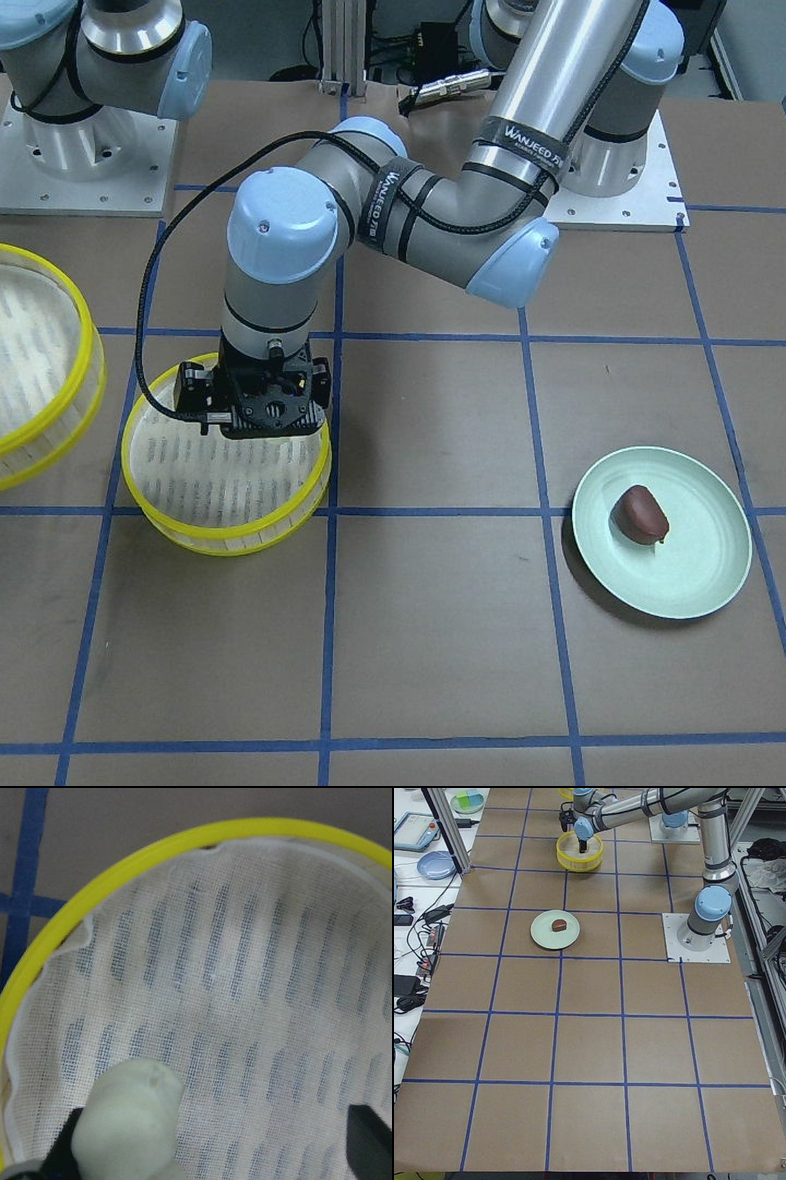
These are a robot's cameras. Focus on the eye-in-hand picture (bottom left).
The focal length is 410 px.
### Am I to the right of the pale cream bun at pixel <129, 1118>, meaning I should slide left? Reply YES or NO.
YES

